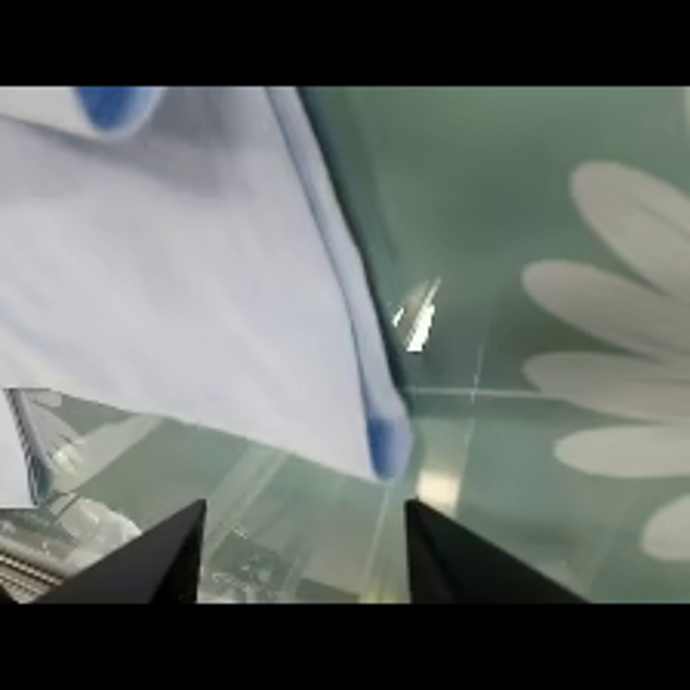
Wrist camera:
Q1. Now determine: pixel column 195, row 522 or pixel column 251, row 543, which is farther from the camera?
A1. pixel column 251, row 543

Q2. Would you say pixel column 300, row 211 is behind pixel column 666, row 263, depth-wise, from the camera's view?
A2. Yes.

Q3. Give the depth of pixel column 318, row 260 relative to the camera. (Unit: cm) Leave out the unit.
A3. 16.8

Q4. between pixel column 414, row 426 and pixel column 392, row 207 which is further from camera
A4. pixel column 414, row 426

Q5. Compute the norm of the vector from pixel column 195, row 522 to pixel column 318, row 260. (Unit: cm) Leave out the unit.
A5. 7.2

